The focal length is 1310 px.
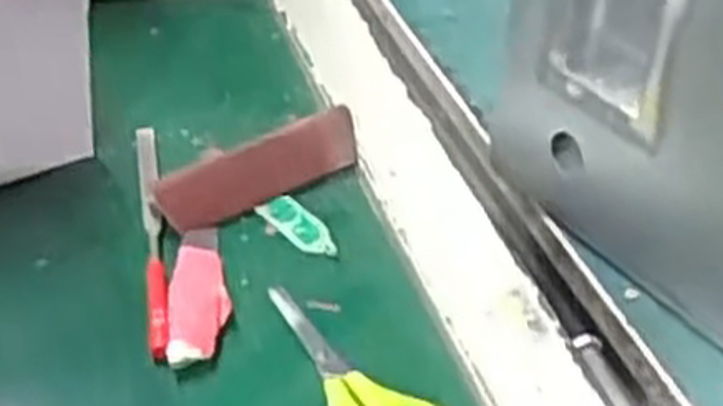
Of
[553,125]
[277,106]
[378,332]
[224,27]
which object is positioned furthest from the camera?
[224,27]

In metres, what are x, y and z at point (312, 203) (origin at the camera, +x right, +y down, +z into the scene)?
(-0.025, 0.000, 0.657)

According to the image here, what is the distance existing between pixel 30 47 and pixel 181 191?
0.640 ft

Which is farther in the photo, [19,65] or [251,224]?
[19,65]

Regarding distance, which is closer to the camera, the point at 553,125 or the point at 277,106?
the point at 553,125

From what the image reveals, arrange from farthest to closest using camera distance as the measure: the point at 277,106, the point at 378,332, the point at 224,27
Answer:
the point at 224,27 → the point at 277,106 → the point at 378,332

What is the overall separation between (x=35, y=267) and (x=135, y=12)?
0.252 metres

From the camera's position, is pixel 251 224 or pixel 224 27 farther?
pixel 224 27

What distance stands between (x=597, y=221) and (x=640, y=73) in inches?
3.03

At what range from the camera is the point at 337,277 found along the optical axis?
619 millimetres

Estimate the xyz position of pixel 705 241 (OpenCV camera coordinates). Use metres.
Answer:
(0.159, 0.017, 0.620)

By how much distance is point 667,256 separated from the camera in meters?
0.630

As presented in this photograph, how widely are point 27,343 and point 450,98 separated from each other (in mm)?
298

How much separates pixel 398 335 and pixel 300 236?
8.2cm

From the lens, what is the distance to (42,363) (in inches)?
22.78

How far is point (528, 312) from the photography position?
591 millimetres

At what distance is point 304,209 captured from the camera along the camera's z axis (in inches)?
25.65

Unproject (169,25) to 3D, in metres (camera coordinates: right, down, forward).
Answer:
(-0.121, -0.113, 0.822)

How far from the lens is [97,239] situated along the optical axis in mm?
625

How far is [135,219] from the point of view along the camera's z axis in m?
0.632

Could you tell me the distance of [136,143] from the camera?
701 millimetres

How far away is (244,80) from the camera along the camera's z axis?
81.8cm

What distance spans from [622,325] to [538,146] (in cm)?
10.5
